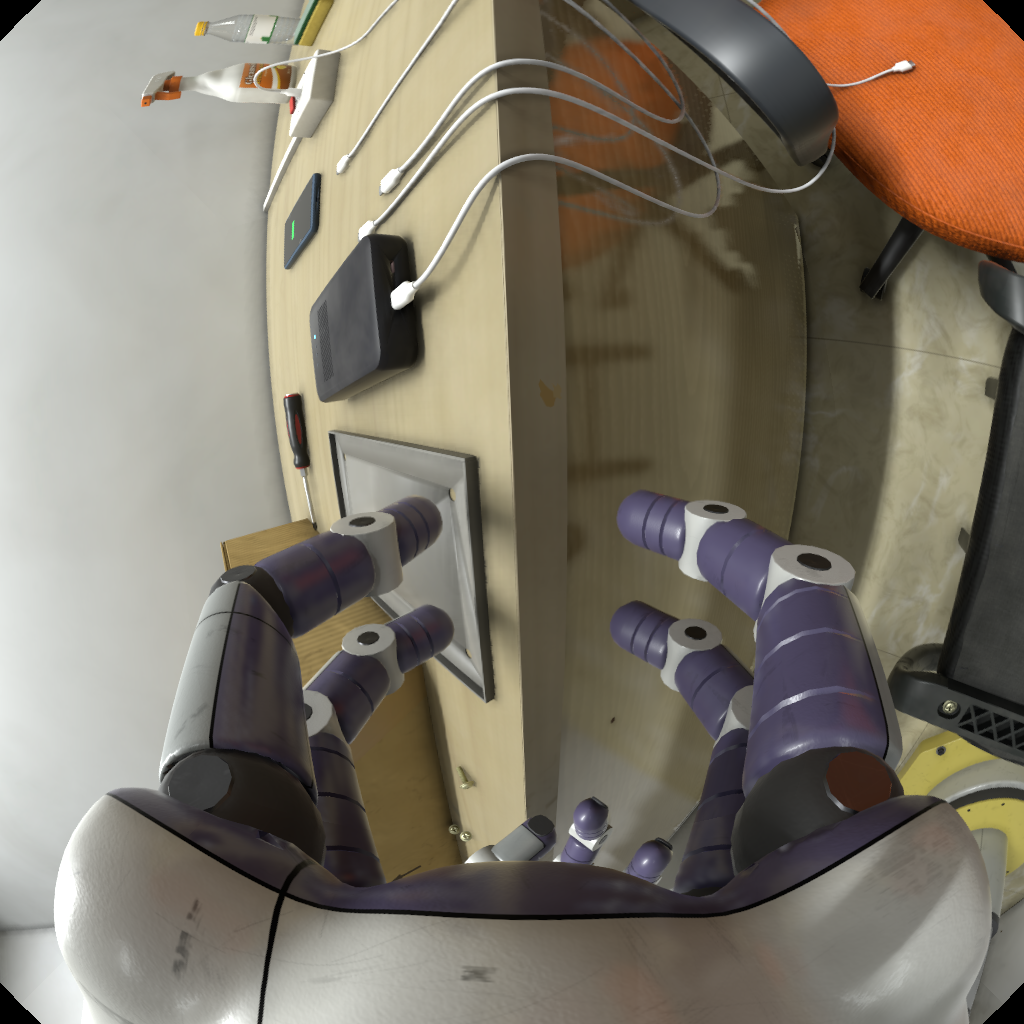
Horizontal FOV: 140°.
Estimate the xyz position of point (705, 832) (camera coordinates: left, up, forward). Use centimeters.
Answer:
(-5.4, -8.9, 8.4)

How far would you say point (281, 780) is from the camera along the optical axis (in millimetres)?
50

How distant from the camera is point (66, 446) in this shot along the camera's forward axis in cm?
40.9

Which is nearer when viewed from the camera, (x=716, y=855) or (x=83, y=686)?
(x=716, y=855)

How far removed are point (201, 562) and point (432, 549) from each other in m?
0.637

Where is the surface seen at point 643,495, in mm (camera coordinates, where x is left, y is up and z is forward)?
(-57, 7, 176)

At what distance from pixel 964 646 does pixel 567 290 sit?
42.4cm

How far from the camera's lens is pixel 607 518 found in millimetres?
270

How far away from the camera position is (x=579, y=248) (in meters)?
0.202

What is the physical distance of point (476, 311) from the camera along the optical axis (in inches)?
7.11

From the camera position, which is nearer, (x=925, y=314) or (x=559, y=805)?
(x=559, y=805)

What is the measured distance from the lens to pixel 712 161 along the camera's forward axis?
24.8cm

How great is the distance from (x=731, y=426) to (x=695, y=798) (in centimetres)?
114.8

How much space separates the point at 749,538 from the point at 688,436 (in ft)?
0.739

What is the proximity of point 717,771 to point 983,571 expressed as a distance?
31.9 cm

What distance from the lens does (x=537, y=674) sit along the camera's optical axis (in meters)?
0.237

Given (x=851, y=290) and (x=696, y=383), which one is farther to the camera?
(x=851, y=290)

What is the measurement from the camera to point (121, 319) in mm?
429

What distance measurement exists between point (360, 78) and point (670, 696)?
2.437 ft

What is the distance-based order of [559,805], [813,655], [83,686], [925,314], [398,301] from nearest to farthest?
1. [813,655]
2. [398,301]
3. [559,805]
4. [925,314]
5. [83,686]

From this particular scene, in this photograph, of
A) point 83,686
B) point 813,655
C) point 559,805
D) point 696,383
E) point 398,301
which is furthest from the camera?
point 83,686

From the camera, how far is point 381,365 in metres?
0.216

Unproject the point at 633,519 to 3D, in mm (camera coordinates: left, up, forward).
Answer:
(-52, -3, 174)
